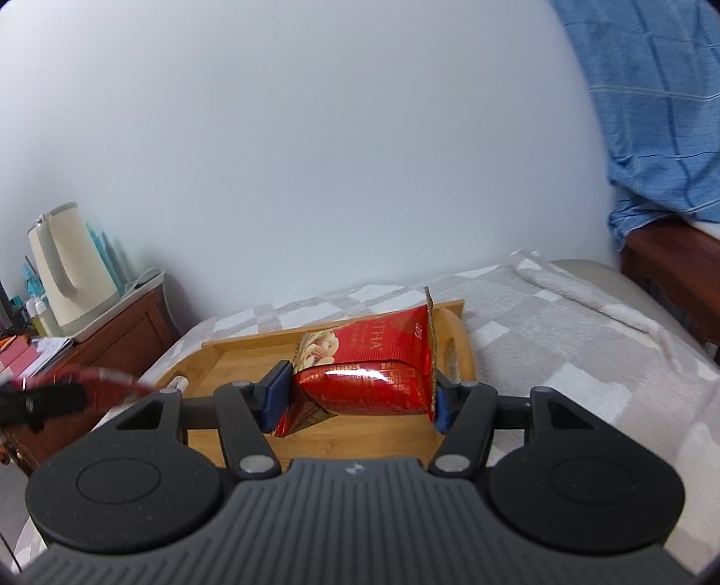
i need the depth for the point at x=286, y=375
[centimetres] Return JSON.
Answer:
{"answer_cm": 12}
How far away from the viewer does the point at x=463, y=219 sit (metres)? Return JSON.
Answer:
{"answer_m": 0.56}
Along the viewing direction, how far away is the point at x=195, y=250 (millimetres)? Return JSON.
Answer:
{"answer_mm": 688}
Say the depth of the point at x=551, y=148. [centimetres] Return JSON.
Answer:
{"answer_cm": 47}
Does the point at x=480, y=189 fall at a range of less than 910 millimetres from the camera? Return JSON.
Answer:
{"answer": true}
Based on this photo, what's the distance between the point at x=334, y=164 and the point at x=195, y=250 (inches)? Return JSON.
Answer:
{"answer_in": 15}
